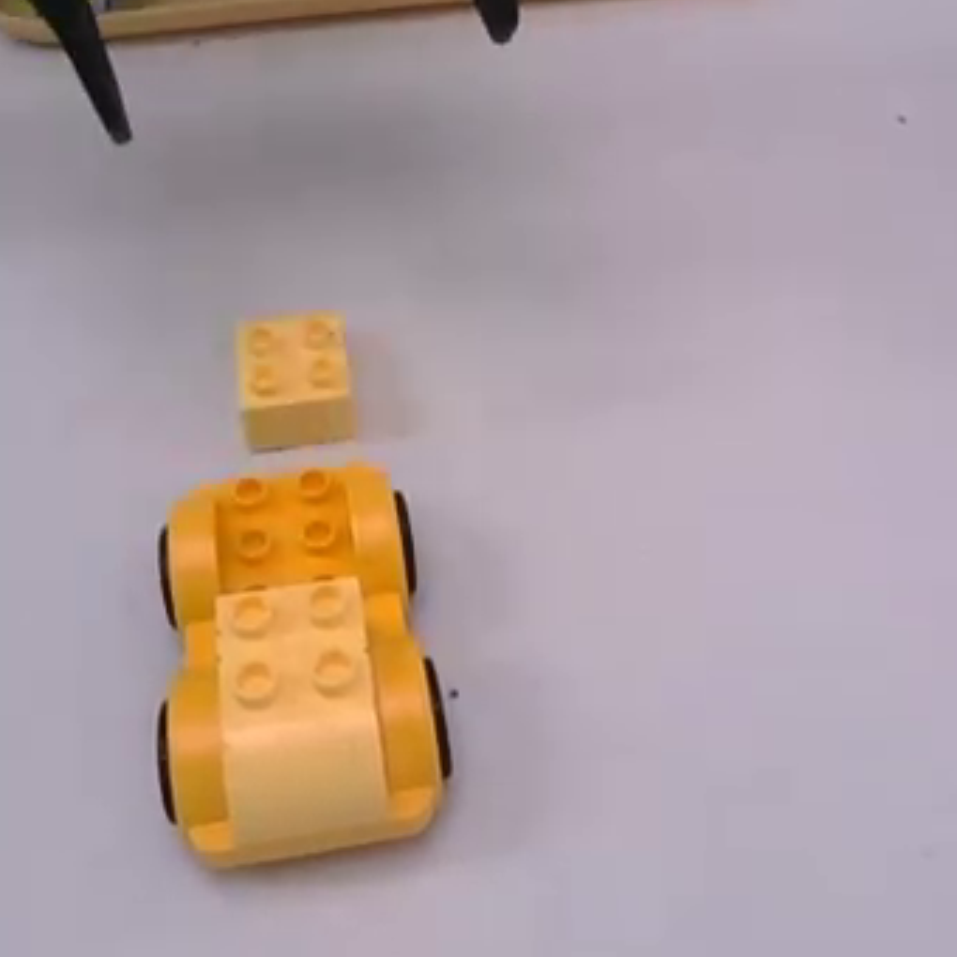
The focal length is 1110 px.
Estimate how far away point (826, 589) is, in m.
0.286
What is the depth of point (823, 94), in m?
0.457
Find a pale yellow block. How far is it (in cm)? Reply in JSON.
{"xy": [296, 668], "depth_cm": 22.8}
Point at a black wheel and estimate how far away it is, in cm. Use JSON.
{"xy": [432, 682], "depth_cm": 24.1}
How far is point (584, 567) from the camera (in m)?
0.293
